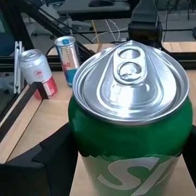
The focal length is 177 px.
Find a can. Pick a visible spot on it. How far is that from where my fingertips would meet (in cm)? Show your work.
Where the fingertips would meet: pixel (133, 127), depth ≈ 10.9 cm
Can: pixel (129, 120), depth ≈ 6.5 cm
Ahead = object depth − fingertip depth = 6.5 − 10.9 = -4.4 cm
Right of the fingertips ≈ -0.6 cm
Down from the fingertips ≈ -1.0 cm
Total distance = √(ahead² + right² + down²) = √((-4.4)² + (-0.6)² + (-1.0)²) = 4.6 cm
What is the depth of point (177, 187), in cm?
16.1
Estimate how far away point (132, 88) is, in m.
0.075
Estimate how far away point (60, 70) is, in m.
0.578
